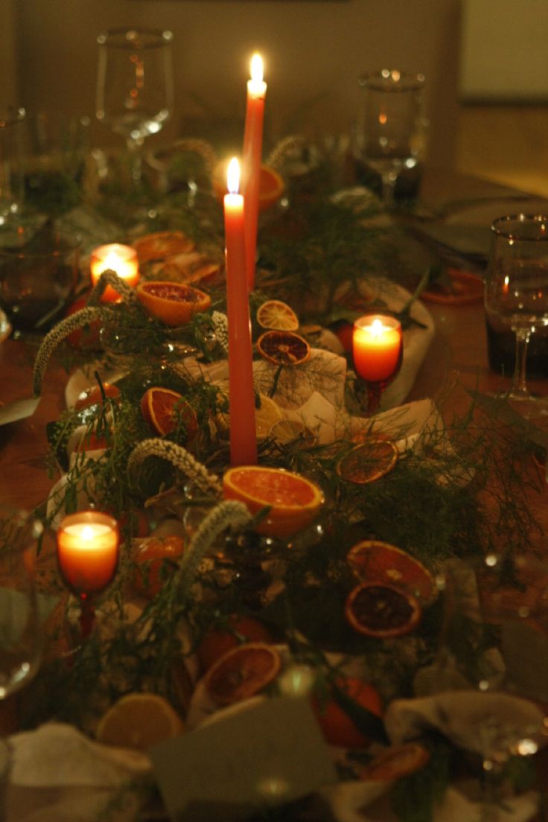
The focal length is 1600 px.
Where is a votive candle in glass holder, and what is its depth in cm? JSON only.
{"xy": [88, 556], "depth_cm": 106.3}
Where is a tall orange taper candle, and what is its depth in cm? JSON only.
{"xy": [239, 327], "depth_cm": 115.1}
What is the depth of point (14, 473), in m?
1.360
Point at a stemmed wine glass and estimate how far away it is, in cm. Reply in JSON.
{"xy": [135, 85], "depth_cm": 224.6}
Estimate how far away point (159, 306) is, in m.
1.392
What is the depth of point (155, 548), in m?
1.145
